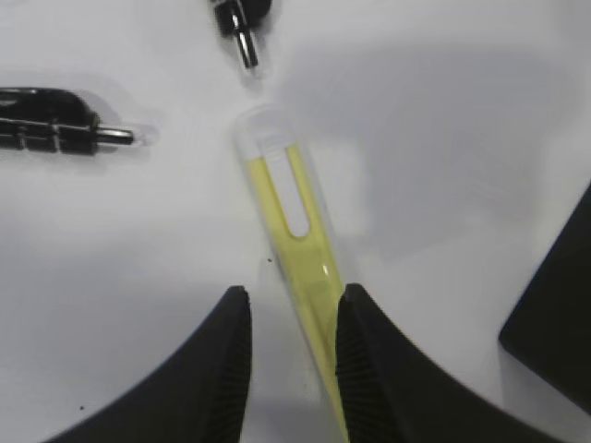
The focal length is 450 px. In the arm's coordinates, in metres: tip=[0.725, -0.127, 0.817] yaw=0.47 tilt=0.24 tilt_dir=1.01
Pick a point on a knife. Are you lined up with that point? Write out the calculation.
Knife: at (291, 232)
Spot straight below the gripper: (281, 275)
Error right in the image ≈ 0.003 m
Error up in the image ≈ 0.014 m
Image right, in the arm's axes = (cos(yaw), sin(yaw)) = (cos(0.47), sin(0.47)) = (0.892, 0.453)
Image up, in the arm's axes = (-sin(yaw), cos(yaw)) = (-0.453, 0.892)
Move = error right * image right + error up * image up = 0.003 * (0.892, 0.453) + 0.014 * (-0.453, 0.892) = (-0.004, 0.014) m
New position = tip + move = (0.725, -0.127) + (-0.004, 0.014) = (0.721, -0.113) m
Length of the move = sqrt((-0.004)^2 + 0.014^2) = 0.015 m
Lined up (within 0.02 m)? 0.015 < 0.02, so yes
